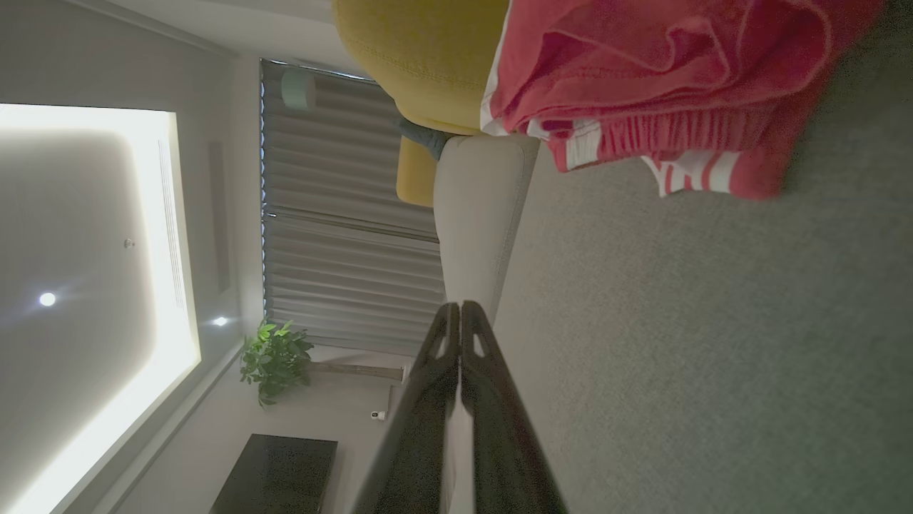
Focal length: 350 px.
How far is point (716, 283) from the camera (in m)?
0.147
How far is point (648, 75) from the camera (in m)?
0.120
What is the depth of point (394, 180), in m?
3.738
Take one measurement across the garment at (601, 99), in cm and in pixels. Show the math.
True span ≈ 14.3 cm
Opposite edges: (483, 99), (817, 99)
Apparent span = 817 - 483 = 334 px
